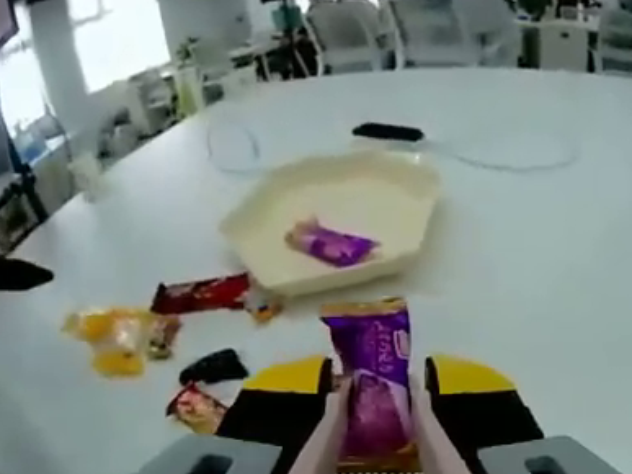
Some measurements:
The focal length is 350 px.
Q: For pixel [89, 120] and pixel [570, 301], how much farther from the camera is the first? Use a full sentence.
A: Relative to pixel [570, 301], pixel [89, 120] is further back by 357.2 cm.
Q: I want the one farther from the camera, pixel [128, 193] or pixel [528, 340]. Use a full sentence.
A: Of pixel [128, 193] and pixel [528, 340], the camera is farther from pixel [128, 193].
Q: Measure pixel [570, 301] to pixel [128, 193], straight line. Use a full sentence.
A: Between pixel [570, 301] and pixel [128, 193], the distance is 66.7 cm.
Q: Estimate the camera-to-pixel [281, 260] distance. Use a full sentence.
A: From the lens, pixel [281, 260] is about 31.7 cm away.
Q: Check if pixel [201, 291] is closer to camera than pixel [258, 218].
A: Yes.
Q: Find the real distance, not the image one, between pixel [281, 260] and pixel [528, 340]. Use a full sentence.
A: Pixel [528, 340] lies at a distance from pixel [281, 260] of about 21.6 cm.
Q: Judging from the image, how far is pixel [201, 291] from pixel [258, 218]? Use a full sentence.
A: Measured in 3D, the distance from pixel [201, 291] to pixel [258, 218] is 11.1 cm.
